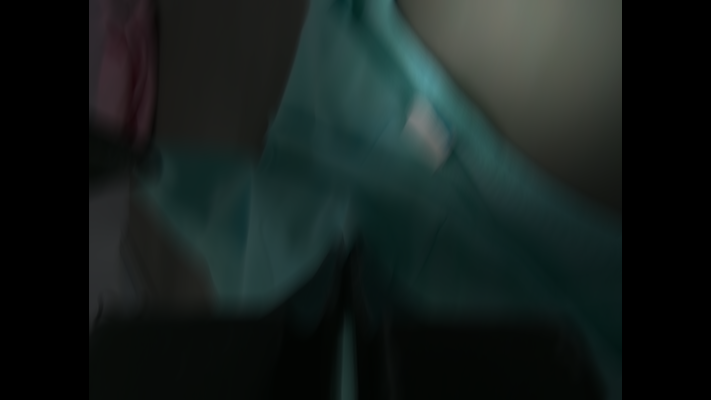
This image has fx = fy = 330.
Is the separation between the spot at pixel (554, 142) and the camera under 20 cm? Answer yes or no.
yes
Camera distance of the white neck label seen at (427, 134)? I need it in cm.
roughly 13.8 cm
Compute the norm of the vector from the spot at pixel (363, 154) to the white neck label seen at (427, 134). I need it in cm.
roughly 4.3 cm
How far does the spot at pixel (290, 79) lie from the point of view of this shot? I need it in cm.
roughly 20.5 cm
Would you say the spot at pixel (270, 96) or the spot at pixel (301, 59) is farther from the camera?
the spot at pixel (270, 96)
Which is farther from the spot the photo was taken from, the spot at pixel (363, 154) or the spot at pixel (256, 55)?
the spot at pixel (256, 55)
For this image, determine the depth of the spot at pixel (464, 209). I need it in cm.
roughly 13.7 cm
